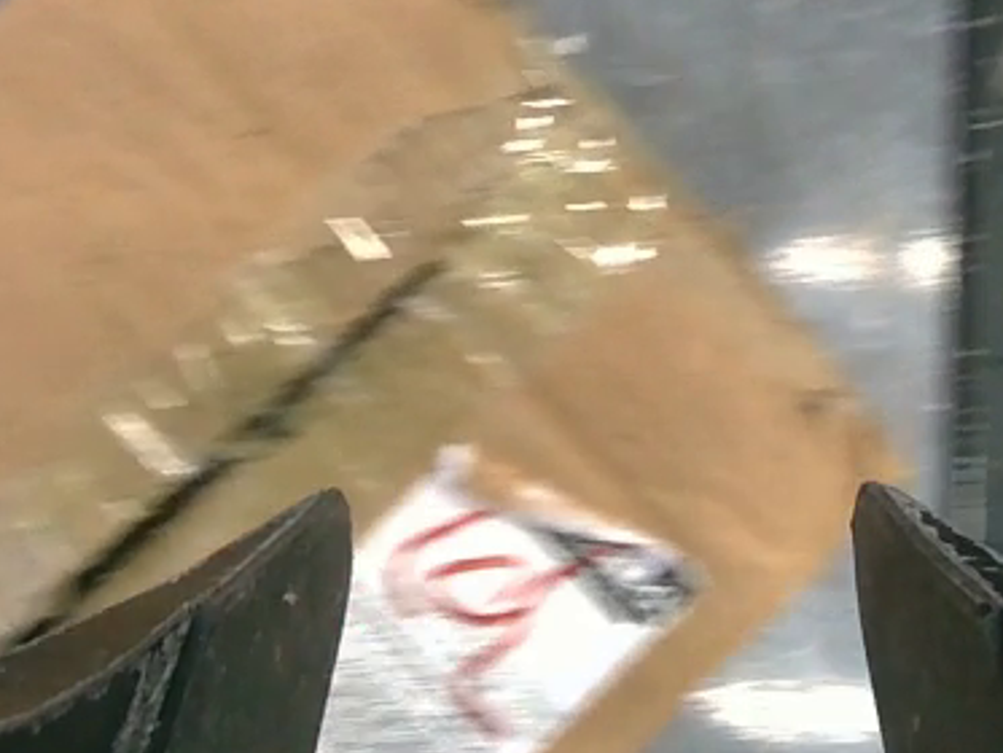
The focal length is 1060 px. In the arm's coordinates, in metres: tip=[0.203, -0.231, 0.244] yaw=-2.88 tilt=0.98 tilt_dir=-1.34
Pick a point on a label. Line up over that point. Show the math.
Label: pixel (493, 617)
Where the gripper would land: (593, 506)
Offset right in the image ~ -0.019 m
Offset up in the image ~ -0.020 m
Image right, in the arm's axes = (cos(yaw), sin(yaw)) = (cos(-2.88), sin(-2.88)) = (-0.966, -0.259)
Image up, in the arm's axes = (-sin(yaw), cos(yaw)) = (0.259, -0.966)
Move = offset right * image right + offset up * image up = -0.019 * (-0.966, -0.259) + (-0.020) * (0.259, -0.966) = (0.013, 0.024) m
New position = tip + move = (0.203, -0.231) + (0.013, 0.024) = (0.216, -0.207) m
Distance to move = sqrt(0.013**2 + 0.024**2) = 0.027 m
Lined up before moving (within 0.02 m)? 0.027 >= 0.02, so no
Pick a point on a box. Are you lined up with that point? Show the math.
Box: pixel (248, 221)
Where the gripper would land: (593, 506)
Offset right in the image ~ -0.065 m
Offset up in the image ~ 0.054 m
Image right, in the arm's axes = (cos(yaw), sin(yaw)) = (cos(-2.88), sin(-2.88)) = (-0.966, -0.259)
Image up, in the arm's axes = (-sin(yaw), cos(yaw)) = (0.259, -0.966)
Move = offset right * image right + offset up * image up = -0.065 * (-0.966, -0.259) + 0.054 * (0.259, -0.966) = (0.077, -0.035) m
New position = tip + move = (0.203, -0.231) + (0.077, -0.035) = (0.280, -0.266) m
Distance to move = sqrt(0.077**2 + (-0.035)**2) = 0.085 m
Lined up (within 0.02 m)? 0.085 >= 0.02, so no
